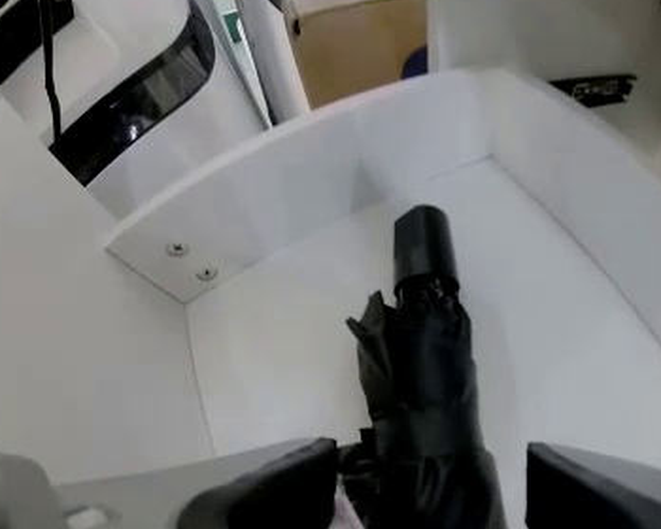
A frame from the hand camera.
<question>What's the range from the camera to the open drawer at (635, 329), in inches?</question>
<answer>4.5 in.</answer>
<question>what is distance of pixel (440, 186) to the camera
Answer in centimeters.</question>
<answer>21.8 cm.</answer>
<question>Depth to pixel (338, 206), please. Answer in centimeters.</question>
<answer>21.8 cm.</answer>
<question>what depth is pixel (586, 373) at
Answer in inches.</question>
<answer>4.7 in.</answer>
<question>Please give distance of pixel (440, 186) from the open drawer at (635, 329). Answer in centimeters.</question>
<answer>18.6 cm.</answer>
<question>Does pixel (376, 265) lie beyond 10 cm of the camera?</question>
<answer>Yep.</answer>
